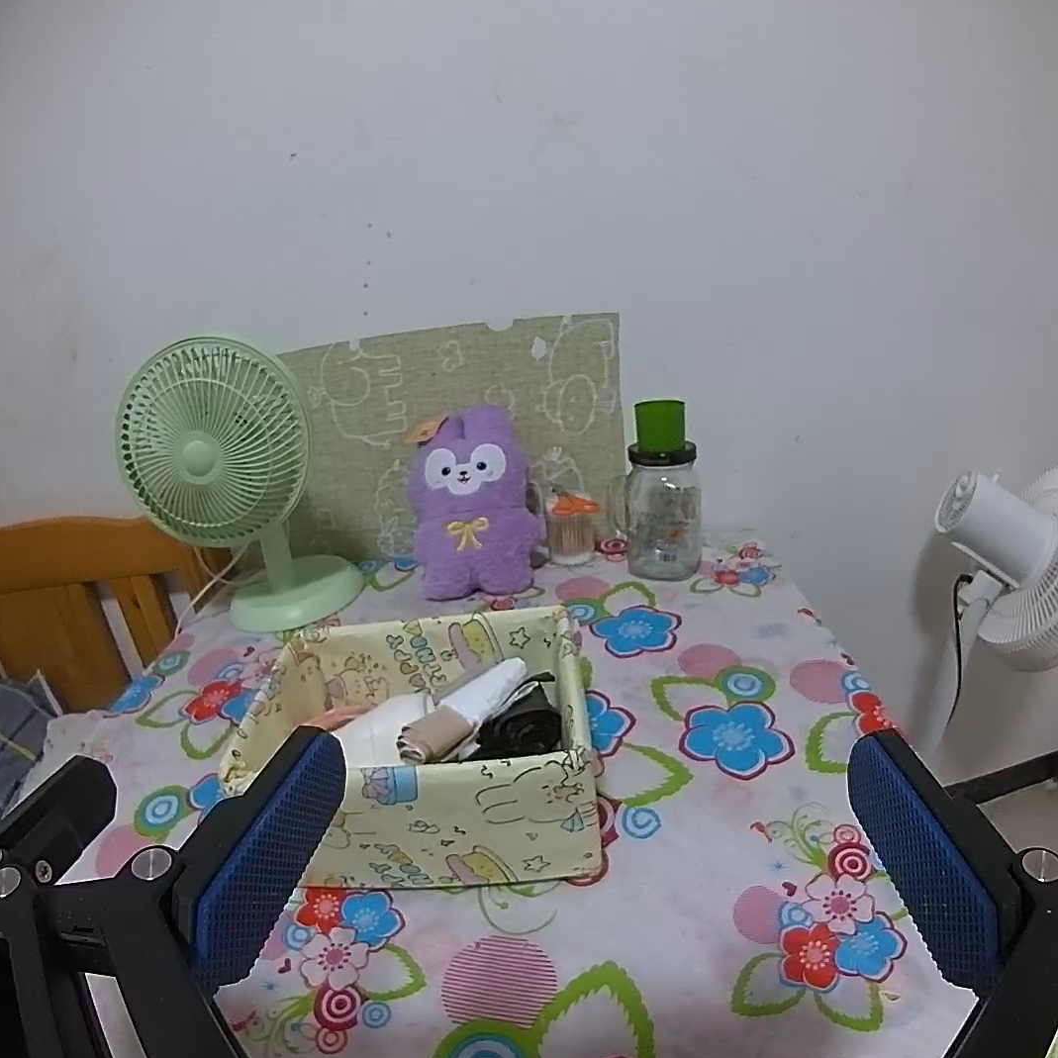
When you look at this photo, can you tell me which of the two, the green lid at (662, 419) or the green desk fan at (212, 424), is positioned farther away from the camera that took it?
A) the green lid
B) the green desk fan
A) the green lid
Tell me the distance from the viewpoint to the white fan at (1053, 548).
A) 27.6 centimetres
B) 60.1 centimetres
B) 60.1 centimetres
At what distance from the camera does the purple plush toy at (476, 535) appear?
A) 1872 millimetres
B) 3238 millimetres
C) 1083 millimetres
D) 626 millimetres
D) 626 millimetres
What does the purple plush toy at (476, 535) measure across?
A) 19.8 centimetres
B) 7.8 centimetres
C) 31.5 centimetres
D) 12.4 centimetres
D) 12.4 centimetres
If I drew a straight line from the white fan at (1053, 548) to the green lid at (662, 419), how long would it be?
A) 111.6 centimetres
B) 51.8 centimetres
B) 51.8 centimetres
